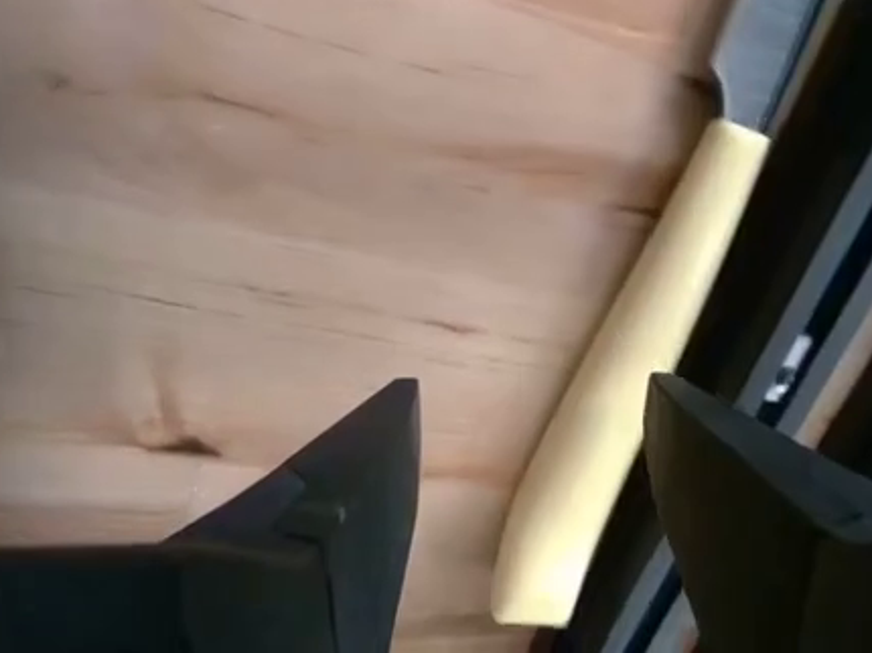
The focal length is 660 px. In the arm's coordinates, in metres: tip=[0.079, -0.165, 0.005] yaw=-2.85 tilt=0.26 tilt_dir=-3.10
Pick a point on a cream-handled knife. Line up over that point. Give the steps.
Cream-handled knife: at (621, 390)
Where the gripper would land: (493, 340)
Offset right in the image ≈ 0.025 m
Offset up in the image ≈ -0.013 m
Image right, in the arm's axes = (cos(yaw), sin(yaw)) = (cos(-2.85), sin(-2.85)) = (-0.958, -0.287)
Image up, in the arm's axes = (-sin(yaw), cos(yaw)) = (0.287, -0.958)
Move = offset right · image right + offset up · image up = 0.025 · (-0.958, -0.287) + (-0.013) · (0.287, -0.958) = (-0.028, 0.005) m
New position = tip + move = (0.079, -0.165) + (-0.028, 0.005) = (0.051, -0.160) m
Distance to move = √((-0.028)² + 0.005²) = 0.028 m
Already lined up (within 0.02 m)? 0.028 ≥ 0.02, so no
